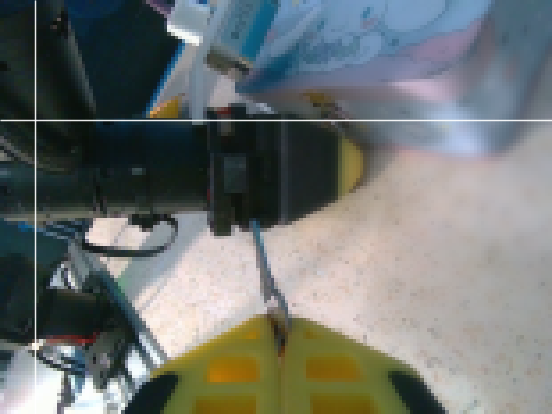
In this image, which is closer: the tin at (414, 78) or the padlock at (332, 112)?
The tin.
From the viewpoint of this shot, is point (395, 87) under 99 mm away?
No.
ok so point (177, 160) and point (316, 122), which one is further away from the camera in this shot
Point (316, 122).
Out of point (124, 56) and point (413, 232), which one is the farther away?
Point (124, 56).
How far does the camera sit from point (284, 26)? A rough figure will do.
234 mm.
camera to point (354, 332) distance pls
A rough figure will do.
193 mm.
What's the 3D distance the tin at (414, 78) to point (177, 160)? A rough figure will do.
118 mm.
